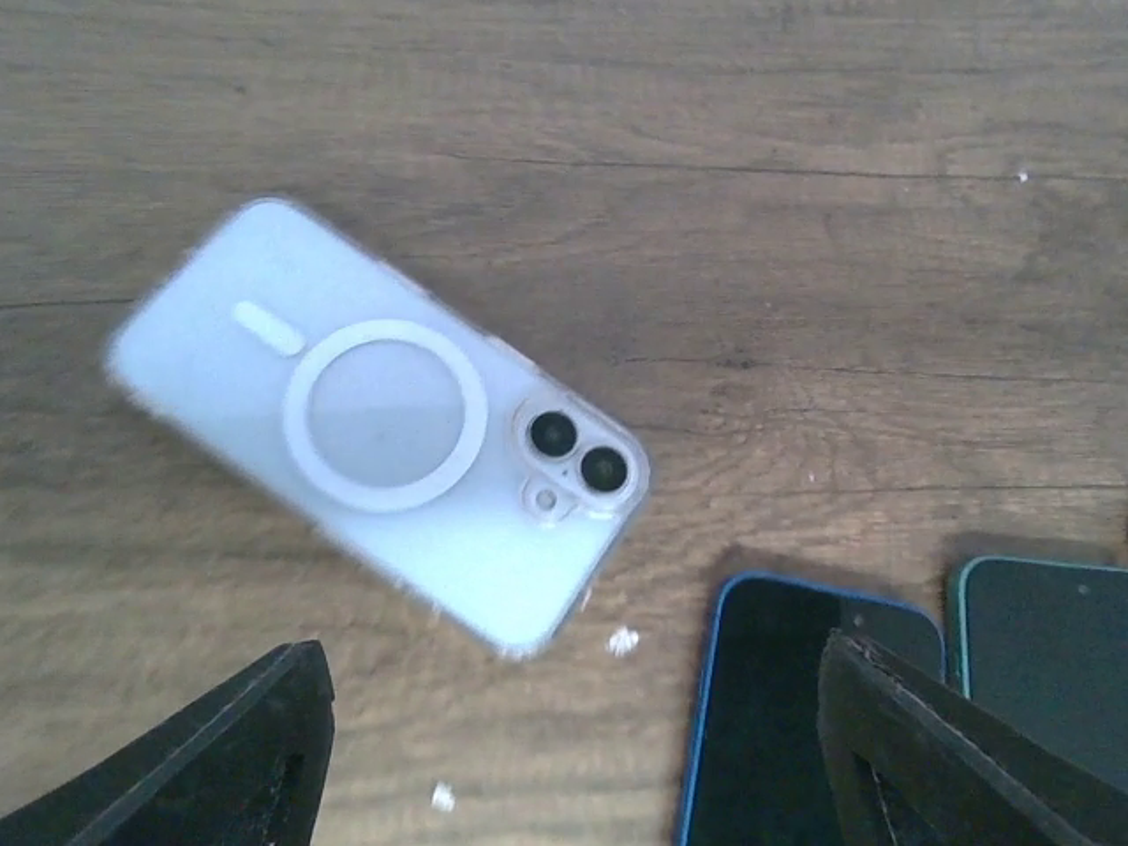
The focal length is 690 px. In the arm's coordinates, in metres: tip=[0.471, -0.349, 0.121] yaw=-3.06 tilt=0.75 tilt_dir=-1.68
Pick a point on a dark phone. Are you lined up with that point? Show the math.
Dark phone: pixel (758, 792)
Going straight down, the gripper lands at: (510, 659)
Gap right in the image ≈ 0.069 m
Gap up in the image ≈ -0.036 m
Image right, in the arm's axes = (cos(yaw), sin(yaw)) = (cos(-3.06), sin(-3.06)) = (-0.997, -0.082)
Image up, in the arm's axes = (-sin(yaw), cos(yaw)) = (0.082, -0.997)
Move = gap right * image right + gap up * image up = 0.069 * (-0.997, -0.082) + (-0.036) * (0.082, -0.997) = (-0.072, 0.030) m
New position = tip + move = (0.471, -0.349) + (-0.072, 0.030) = (0.399, -0.319) m
Length of the move = sqrt((-0.072)^2 + 0.030^2) = 0.078 m
Lined up (within 0.02 m)? 0.078 >= 0.02, so no
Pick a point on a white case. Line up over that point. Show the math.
White case: pixel (291, 353)
Going straight down, the gripper lands at: (510, 659)
Gap right in the image ≈ -0.065 m
Gap up in the image ≈ 0.084 m
Image right, in the arm's axes = (cos(yaw), sin(yaw)) = (cos(-3.06), sin(-3.06)) = (-0.997, -0.082)
Image up, in the arm's axes = (-sin(yaw), cos(yaw)) = (0.082, -0.997)
Move = gap right * image right + gap up * image up = -0.065 * (-0.997, -0.082) + 0.084 * (0.082, -0.997) = (0.072, -0.078) m
New position = tip + move = (0.471, -0.349) + (0.072, -0.078) = (0.543, -0.427) m
Length of the move = sqrt(0.072^2 + (-0.078)^2) = 0.106 m
Lined up before the move (within 0.02 m)? 0.106 >= 0.02, so no
